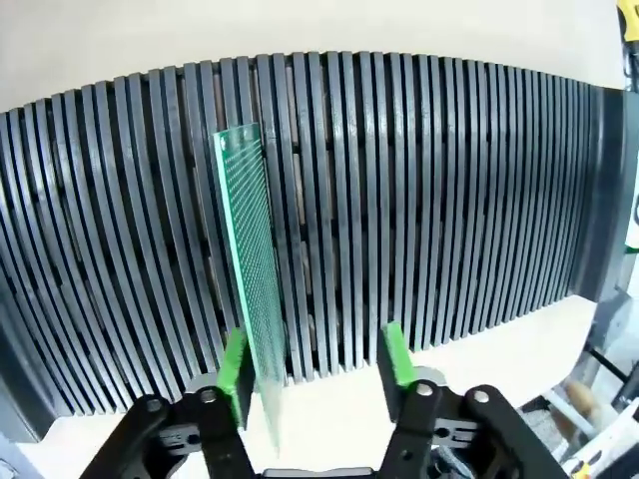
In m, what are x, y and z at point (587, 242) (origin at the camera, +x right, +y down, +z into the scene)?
(0.223, -0.002, 0.242)

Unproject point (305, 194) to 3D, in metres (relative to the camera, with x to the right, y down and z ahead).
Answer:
(-0.007, -0.024, 0.169)

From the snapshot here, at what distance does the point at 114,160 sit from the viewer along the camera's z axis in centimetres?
13.8

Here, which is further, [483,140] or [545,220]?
[545,220]

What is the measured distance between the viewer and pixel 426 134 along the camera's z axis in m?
0.175

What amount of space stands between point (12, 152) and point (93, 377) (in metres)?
0.127

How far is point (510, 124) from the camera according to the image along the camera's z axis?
0.616 ft

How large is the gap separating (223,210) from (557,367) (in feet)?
1.328

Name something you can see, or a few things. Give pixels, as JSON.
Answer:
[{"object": "PCB", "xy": [255, 300]}]

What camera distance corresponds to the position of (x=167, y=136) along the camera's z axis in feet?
0.469

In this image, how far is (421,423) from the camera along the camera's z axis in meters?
0.087

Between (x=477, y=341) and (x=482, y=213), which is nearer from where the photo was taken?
(x=482, y=213)

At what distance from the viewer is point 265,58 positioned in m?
0.145

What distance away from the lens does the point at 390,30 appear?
0.568 ft

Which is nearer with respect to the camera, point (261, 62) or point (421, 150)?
point (261, 62)

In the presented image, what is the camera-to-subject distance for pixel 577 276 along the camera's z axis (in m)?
0.255

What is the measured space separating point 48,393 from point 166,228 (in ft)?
0.435

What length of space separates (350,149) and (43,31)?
0.174 meters
